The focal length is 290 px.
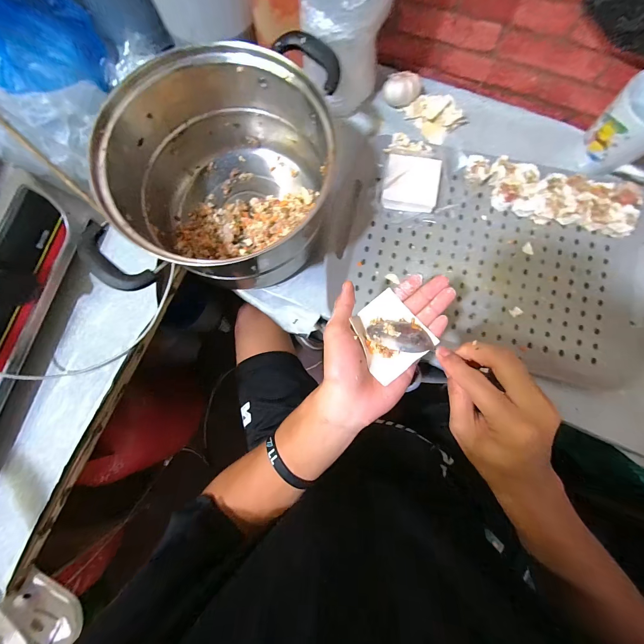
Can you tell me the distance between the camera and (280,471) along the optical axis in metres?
0.279

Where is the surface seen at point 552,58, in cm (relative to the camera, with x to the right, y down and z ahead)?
(31.2, -35.7, 39.2)

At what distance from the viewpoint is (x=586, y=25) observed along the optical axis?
0.342m

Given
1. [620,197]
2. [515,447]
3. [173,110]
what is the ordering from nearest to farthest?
[515,447] → [173,110] → [620,197]

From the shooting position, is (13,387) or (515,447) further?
(13,387)

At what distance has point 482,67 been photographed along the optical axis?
17.07 inches

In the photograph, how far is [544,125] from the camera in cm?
43.9

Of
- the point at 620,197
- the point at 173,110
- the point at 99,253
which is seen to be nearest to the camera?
the point at 99,253

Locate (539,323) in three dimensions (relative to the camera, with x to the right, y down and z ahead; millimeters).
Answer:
(302, 2, 403)

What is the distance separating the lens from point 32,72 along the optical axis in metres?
0.397

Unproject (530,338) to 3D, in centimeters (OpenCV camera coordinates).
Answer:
(28.9, 2.3, 40.1)

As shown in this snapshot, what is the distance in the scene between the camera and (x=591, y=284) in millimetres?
404

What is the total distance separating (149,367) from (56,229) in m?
0.407

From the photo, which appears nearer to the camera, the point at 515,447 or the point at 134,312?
the point at 515,447

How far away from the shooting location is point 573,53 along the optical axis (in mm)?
376

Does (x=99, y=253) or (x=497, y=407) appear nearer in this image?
(x=497, y=407)

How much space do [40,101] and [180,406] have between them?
69.5cm

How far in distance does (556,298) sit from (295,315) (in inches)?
14.61

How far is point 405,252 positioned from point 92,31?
1.960ft

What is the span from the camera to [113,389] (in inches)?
15.95

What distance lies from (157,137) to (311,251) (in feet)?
0.796

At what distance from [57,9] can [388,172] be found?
1.754 feet

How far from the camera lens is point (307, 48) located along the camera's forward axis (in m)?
0.317
